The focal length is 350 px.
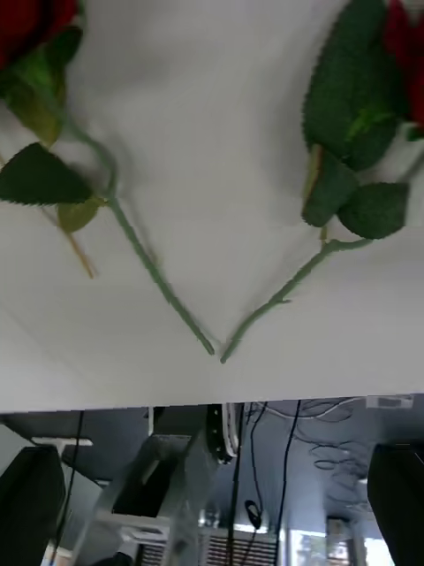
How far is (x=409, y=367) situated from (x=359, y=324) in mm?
73

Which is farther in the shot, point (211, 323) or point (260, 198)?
point (211, 323)

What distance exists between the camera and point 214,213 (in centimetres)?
21.7

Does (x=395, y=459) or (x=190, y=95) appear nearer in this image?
(x=395, y=459)

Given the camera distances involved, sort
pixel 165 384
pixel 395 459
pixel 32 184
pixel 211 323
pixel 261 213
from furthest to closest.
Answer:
pixel 165 384, pixel 211 323, pixel 261 213, pixel 32 184, pixel 395 459

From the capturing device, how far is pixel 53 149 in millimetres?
204

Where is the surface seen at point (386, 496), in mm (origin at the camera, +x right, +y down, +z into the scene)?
(46, 55, 88)

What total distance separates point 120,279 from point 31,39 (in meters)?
0.17

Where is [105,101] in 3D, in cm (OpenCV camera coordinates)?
(-5.3, -9.5, 17.9)

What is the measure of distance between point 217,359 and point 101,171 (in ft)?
0.67

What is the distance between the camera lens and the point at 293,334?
11.36 inches

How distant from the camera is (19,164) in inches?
6.19

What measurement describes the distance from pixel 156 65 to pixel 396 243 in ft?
0.55

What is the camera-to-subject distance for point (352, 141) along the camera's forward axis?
0.533 ft

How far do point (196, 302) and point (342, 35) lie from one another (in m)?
0.19

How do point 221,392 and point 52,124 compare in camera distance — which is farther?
point 221,392

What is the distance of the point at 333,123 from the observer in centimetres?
15.7

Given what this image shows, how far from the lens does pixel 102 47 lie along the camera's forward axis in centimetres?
16.2

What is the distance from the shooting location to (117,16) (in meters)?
0.15

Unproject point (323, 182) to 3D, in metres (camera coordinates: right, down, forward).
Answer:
(0.053, -0.047, 0.159)

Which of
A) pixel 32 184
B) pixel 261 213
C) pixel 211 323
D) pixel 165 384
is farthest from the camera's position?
pixel 165 384

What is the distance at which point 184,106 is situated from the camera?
0.17 meters

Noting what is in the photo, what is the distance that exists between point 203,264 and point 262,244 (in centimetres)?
4.6
